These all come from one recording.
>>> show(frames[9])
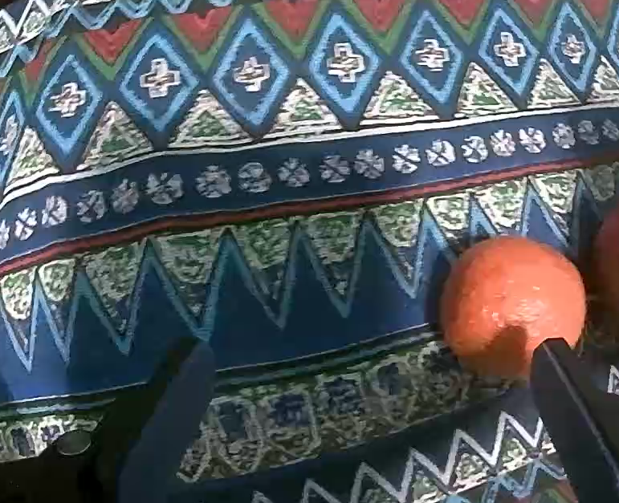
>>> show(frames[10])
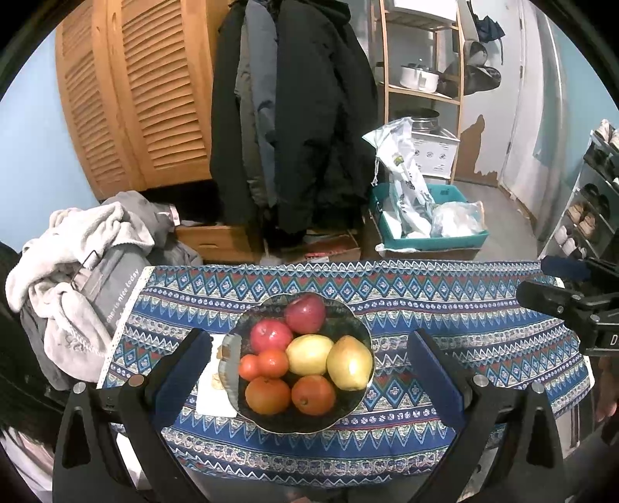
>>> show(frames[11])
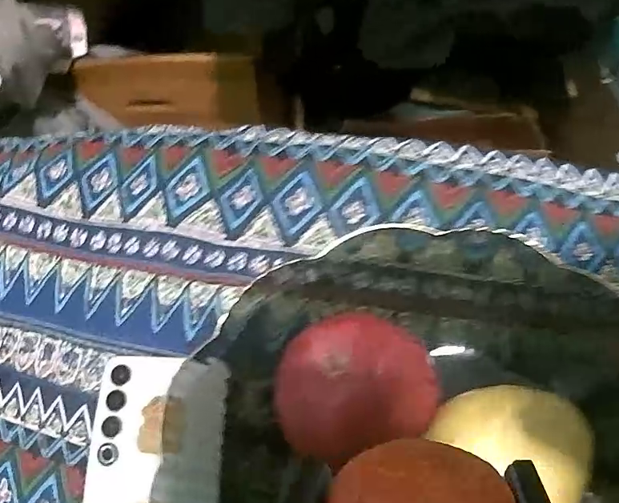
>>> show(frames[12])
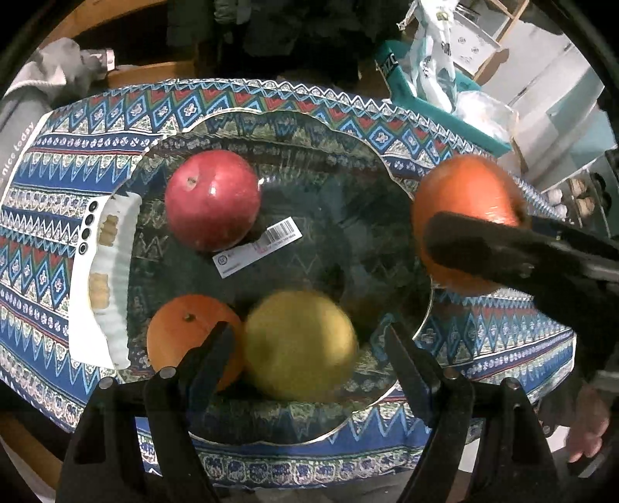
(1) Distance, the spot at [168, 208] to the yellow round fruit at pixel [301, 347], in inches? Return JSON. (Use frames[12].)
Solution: {"estimate_in": 4.7}
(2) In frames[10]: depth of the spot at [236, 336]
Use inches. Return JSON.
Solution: {"estimate_in": 16.0}
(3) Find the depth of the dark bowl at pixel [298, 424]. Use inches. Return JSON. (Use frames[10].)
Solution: {"estimate_in": 10.6}
